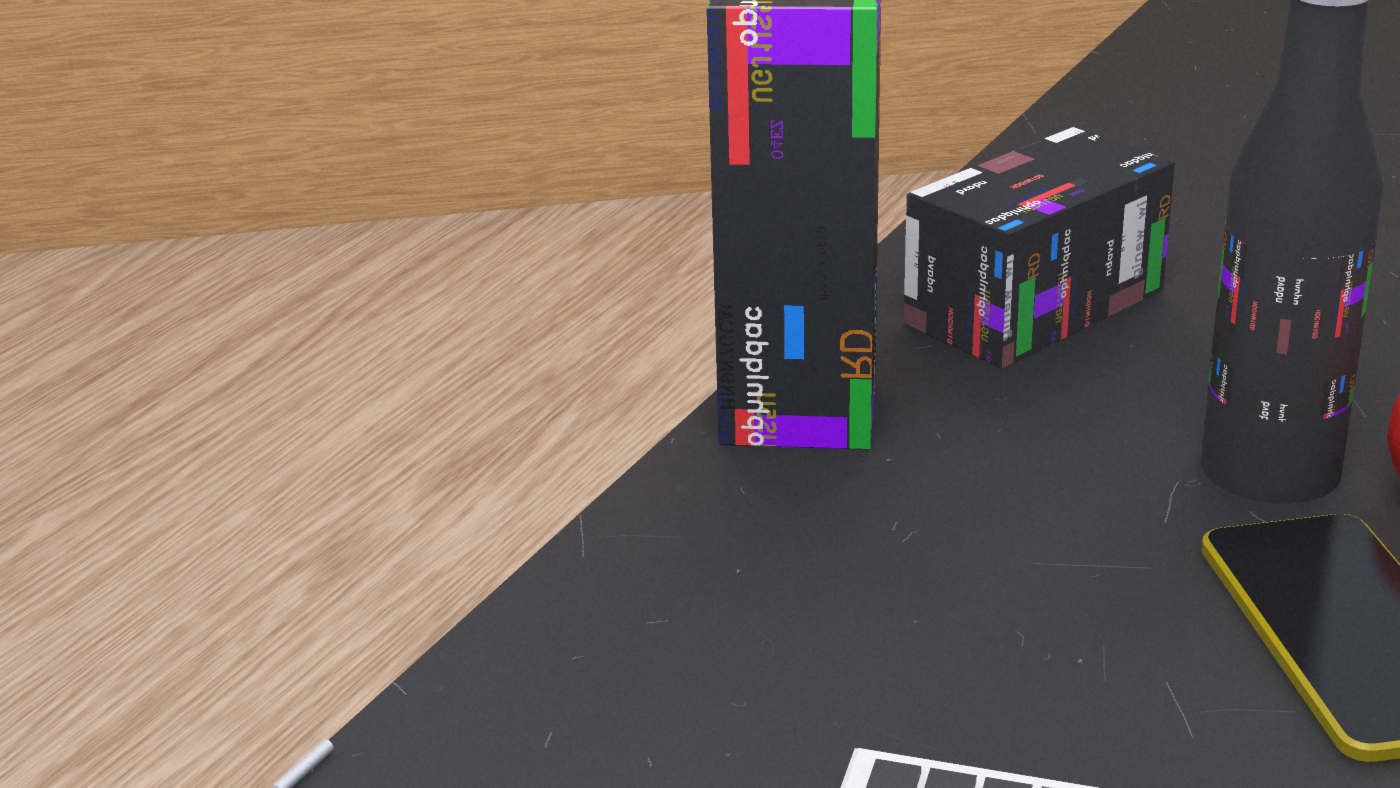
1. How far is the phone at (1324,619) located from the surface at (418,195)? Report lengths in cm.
262.3 cm
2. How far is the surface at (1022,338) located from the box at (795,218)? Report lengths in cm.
17.0 cm
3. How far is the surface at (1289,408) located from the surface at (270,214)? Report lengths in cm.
259.8 cm
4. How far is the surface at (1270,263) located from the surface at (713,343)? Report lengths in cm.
207.4 cm
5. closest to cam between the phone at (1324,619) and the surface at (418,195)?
The phone at (1324,619)
